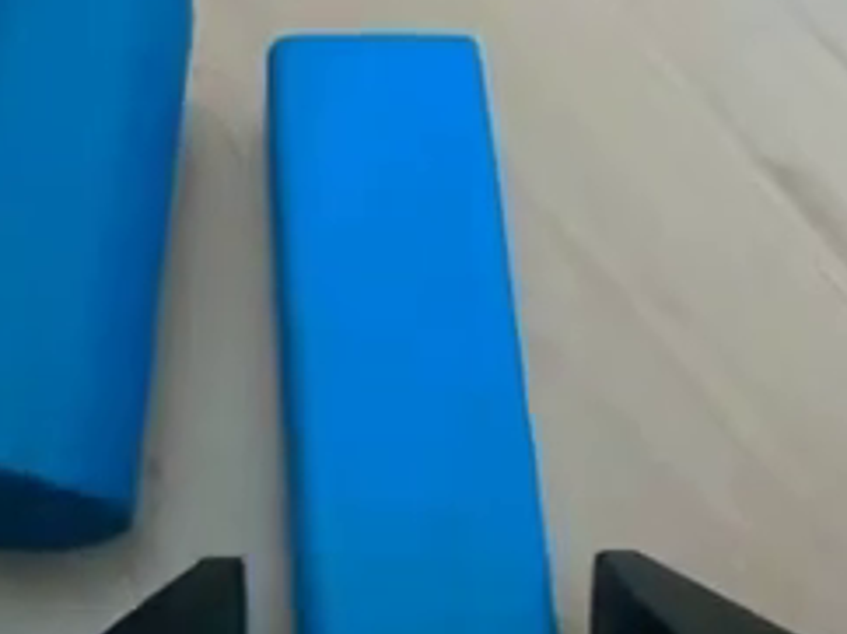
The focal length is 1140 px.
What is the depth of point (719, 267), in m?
0.138
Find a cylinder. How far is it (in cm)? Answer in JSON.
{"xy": [1, 211], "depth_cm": 10.2}
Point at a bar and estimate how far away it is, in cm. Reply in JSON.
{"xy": [407, 373], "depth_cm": 11.3}
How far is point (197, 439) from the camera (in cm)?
12.5
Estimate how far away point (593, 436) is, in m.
0.129
